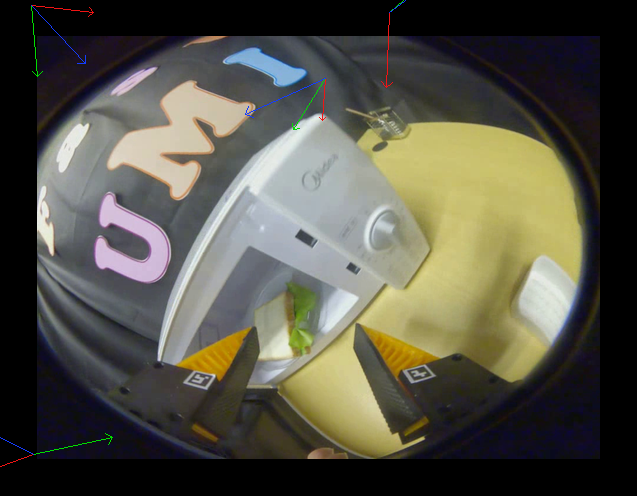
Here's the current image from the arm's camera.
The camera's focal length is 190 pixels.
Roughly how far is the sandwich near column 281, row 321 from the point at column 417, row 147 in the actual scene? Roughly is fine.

Close to 561 millimeters.

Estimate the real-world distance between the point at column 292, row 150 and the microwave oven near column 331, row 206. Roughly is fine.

Around 54 millimeters, point to point.

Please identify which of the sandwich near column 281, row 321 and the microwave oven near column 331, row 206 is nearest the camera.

The microwave oven, I think.

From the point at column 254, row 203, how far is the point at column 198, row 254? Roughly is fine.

My estimate is 66 millimeters.

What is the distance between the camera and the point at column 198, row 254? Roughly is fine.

Roughly 129 millimeters from the viewpoint.

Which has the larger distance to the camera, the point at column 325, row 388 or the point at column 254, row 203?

The point at column 325, row 388 lies farther out.

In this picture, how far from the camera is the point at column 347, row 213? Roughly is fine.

Estimated at 144 millimeters.

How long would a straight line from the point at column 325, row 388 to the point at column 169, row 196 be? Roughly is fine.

Best guess: 607 millimeters.

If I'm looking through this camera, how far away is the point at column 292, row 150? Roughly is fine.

Estimated at 105 millimeters.

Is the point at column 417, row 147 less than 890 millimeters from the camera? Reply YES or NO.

YES

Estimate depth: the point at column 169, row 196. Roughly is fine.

The point at column 169, row 196 sits about 362 millimeters away.

